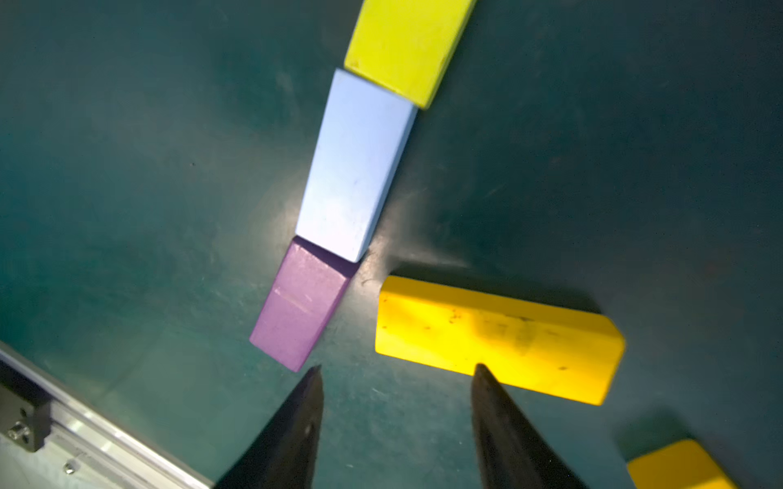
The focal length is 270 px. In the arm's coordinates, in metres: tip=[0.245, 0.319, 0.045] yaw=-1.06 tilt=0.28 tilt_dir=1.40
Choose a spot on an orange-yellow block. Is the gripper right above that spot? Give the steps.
Orange-yellow block: at (678, 467)
Spot straight below the gripper: (403, 349)
Offset right in the picture ≈ 0.114 m
Offset up in the picture ≈ -0.042 m
Picture right, in the arm's axes = (cos(yaw), sin(yaw)) = (cos(-1.06), sin(-1.06)) = (0.489, -0.872)
Picture up, in the arm's axes = (-sin(yaw), cos(yaw)) = (0.872, 0.489)
Move = offset right · picture right + offset up · picture up = 0.114 · (0.489, -0.872) + (-0.042) · (0.872, 0.489) = (0.019, -0.120) m
Goal = tip + move = (0.245, 0.319) + (0.019, -0.120) = (0.264, 0.199) m
Length of the move = √(0.019² + (-0.120)²) = 0.121 m
Lined up (within 0.02 m)? 0.121 ≥ 0.02, so no
